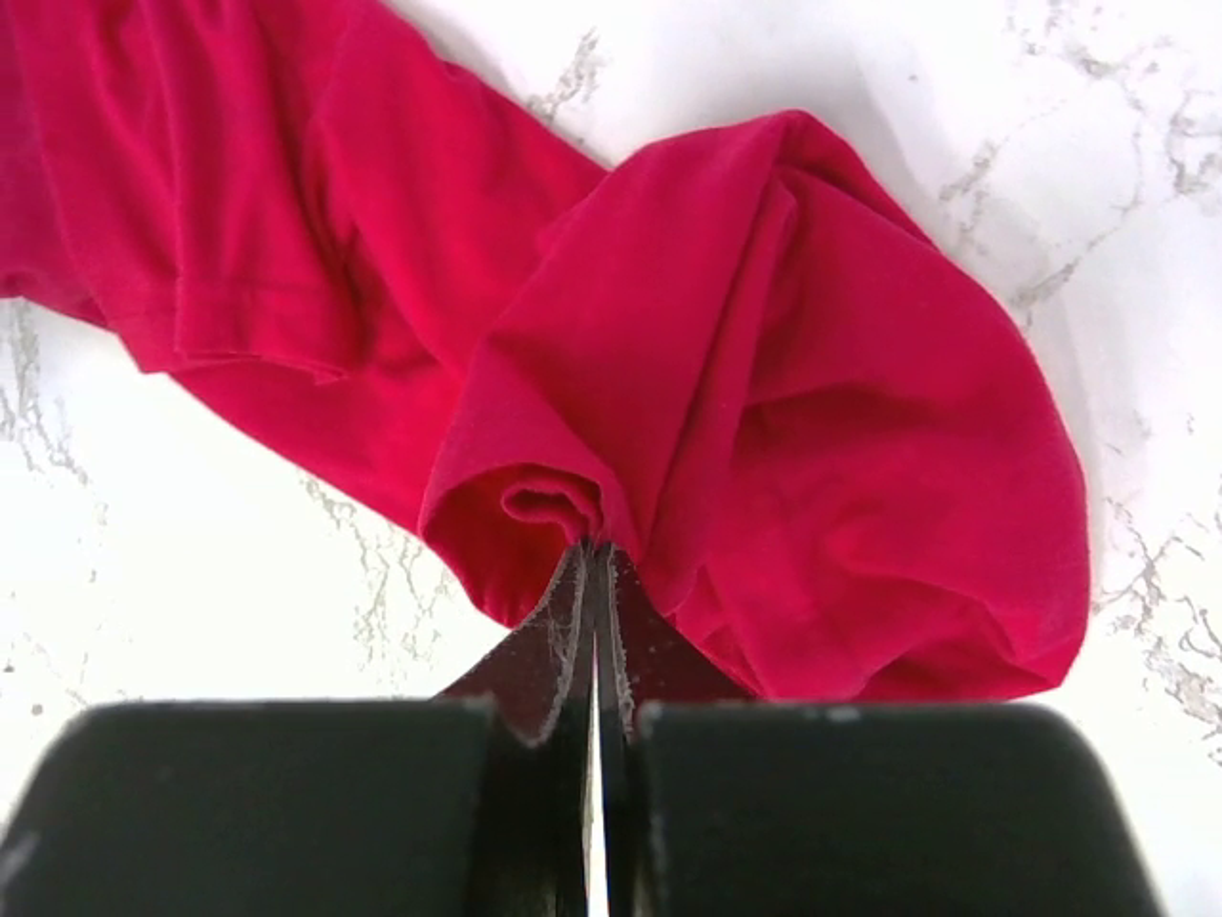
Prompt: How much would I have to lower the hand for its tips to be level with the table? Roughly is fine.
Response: 9cm

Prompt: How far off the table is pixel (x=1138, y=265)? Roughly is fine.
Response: 0cm

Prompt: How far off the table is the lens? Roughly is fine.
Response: 22cm

